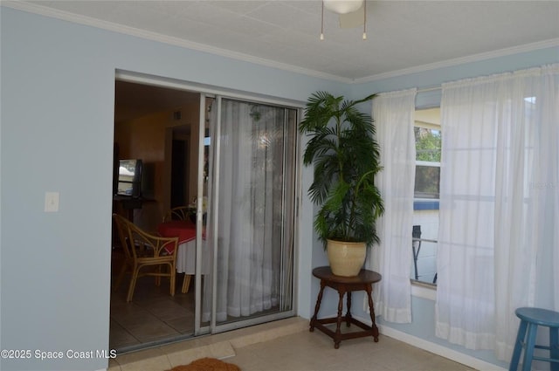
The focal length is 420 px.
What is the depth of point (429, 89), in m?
3.56
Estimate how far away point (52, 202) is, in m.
2.64
